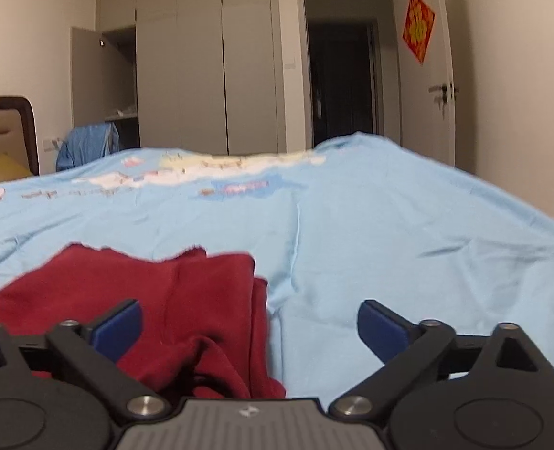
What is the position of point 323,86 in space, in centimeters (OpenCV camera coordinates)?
(55.3, -160.4, 390.3)

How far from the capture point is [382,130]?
12.354 ft

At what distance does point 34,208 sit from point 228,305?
79.7cm

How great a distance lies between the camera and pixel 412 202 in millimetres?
566

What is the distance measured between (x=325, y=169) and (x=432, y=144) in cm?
154.7

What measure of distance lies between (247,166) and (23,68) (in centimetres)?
202.5

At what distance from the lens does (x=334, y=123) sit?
3.985 m

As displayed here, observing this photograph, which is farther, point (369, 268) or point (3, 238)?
point (3, 238)

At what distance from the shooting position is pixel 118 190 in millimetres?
960

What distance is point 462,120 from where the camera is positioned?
7.590ft

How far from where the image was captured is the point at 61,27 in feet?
7.148

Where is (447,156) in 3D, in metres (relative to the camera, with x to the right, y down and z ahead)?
(1.043, -0.408, 1.968)

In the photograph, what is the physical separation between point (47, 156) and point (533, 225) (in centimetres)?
286.6

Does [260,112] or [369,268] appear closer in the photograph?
[369,268]

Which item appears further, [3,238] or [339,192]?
[339,192]

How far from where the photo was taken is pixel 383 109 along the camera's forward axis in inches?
144.69

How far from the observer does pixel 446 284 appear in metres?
0.315

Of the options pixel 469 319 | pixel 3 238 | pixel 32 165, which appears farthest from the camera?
pixel 32 165

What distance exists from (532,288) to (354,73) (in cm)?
413.3

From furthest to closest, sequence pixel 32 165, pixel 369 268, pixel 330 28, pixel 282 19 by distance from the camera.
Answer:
pixel 330 28
pixel 282 19
pixel 32 165
pixel 369 268

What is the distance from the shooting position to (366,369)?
0.218 metres

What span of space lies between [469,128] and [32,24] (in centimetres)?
332.0

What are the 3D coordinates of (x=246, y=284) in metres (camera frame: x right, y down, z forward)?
(-0.021, 0.042, 0.248)
